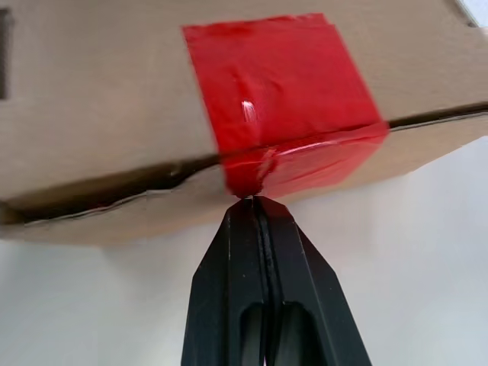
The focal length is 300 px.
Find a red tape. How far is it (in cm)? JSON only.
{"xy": [279, 98], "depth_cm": 7.8}
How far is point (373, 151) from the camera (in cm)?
8.9
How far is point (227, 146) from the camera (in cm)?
7.3
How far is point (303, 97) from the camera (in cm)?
7.9
